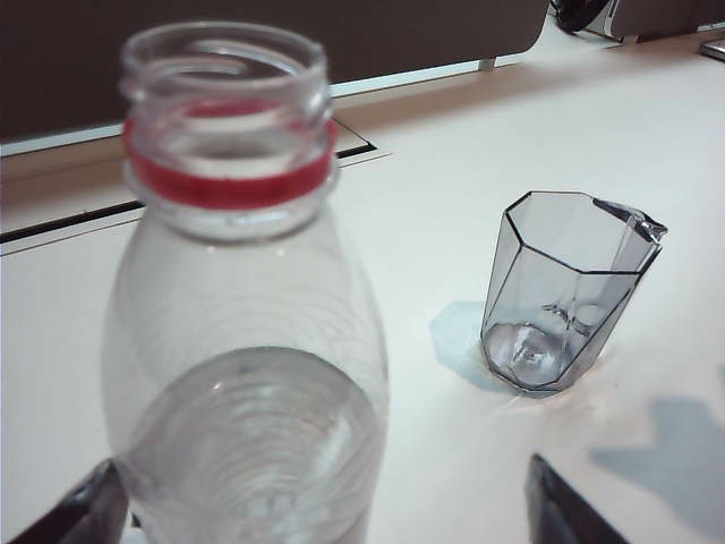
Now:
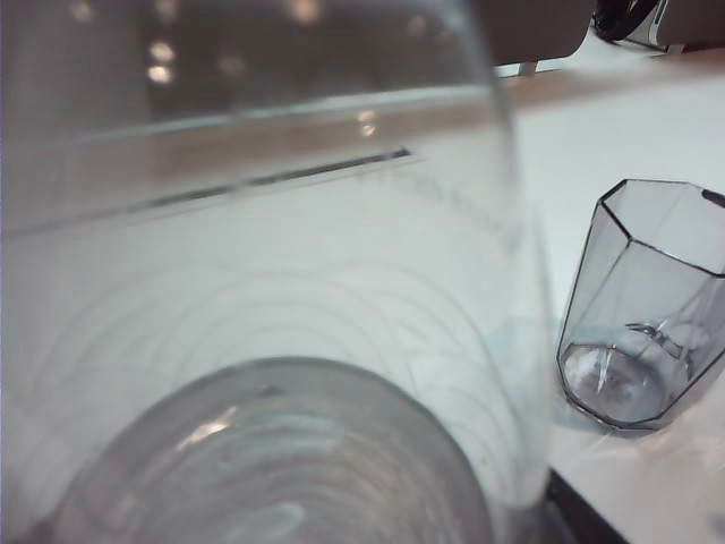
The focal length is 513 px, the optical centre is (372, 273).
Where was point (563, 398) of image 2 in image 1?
[486, 367]
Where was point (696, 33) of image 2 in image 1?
[649, 24]
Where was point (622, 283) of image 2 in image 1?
[520, 278]
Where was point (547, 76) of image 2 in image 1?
[505, 71]
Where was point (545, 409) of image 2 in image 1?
[472, 377]
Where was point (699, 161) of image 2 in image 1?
[634, 155]
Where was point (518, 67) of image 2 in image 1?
[477, 63]
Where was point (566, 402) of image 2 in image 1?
[489, 371]
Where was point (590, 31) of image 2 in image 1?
[550, 23]
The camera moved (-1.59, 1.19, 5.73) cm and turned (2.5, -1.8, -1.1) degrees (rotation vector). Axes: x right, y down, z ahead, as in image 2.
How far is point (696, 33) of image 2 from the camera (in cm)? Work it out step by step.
Same point in image 1: (649, 24)
Lens distortion: small
Corrected for the turn = (649, 24) rotated by (-2.5, 1.8, 1.1) degrees = (669, 52)
Parallax in x = 669 - 696 = -27 px
Pixels from centre = 669 - 372 = 297 px
Depth = (focal length * move right - pixels from centre * move ahead) / parallax = (513 * (-1.59) - 297 * 5.73) / (-27) = (-815.67 - 1701.81) / (-27) = -2517.48 / (-27) = 93.2 cm
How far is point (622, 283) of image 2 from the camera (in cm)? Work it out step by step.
Same point in image 1: (520, 278)
Lens distortion: small
Corrected for the turn = (520, 278) rotated by (-2.5, 1.8, 1.1) degrees = (538, 304)
Parallax in x = 538 - 622 = -84 px
Pixels from centre = 538 - 372 = 166 px
Depth = (focal length * move right - pixels from centre * move ahead) / parallax = (513 * (-1.59) - 166 * 5.73) / (-84) = (-815.67 - 951.18) / (-84) = -1766.85 / (-84) = 21.0 cm
